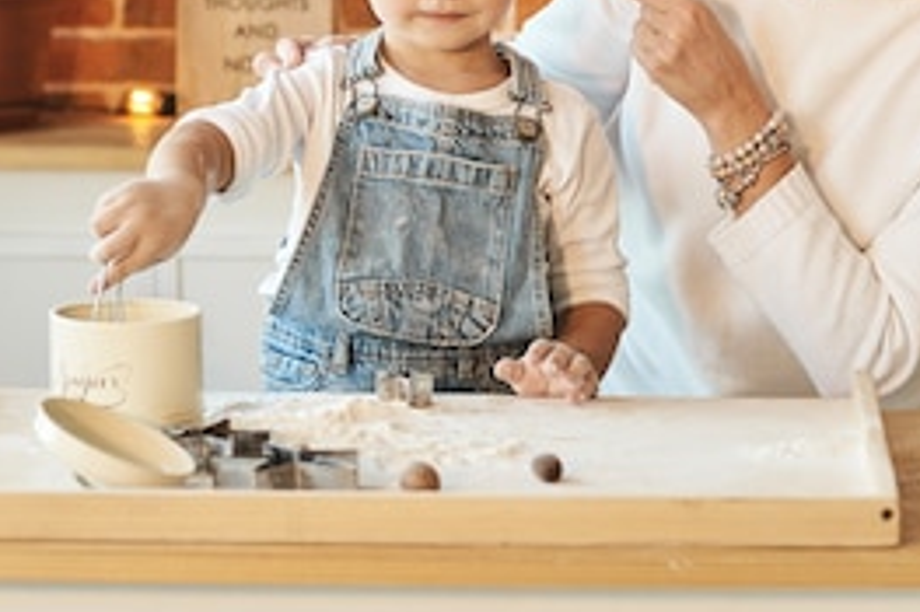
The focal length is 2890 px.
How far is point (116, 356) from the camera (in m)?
2.182
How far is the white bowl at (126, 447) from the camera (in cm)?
204.3
